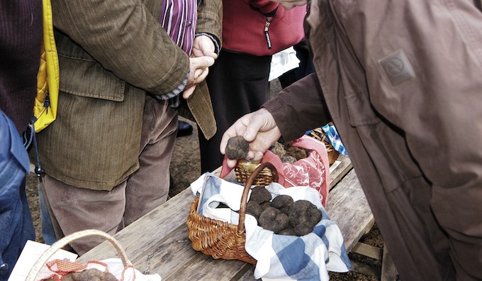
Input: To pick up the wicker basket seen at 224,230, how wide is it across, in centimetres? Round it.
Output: 22 cm
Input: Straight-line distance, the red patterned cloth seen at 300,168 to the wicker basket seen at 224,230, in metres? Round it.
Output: 0.41 m
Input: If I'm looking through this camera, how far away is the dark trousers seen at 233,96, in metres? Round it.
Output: 2.71 m
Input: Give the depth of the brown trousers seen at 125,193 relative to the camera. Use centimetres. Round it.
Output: 234 cm
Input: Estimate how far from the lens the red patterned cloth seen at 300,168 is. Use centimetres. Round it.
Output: 215 cm
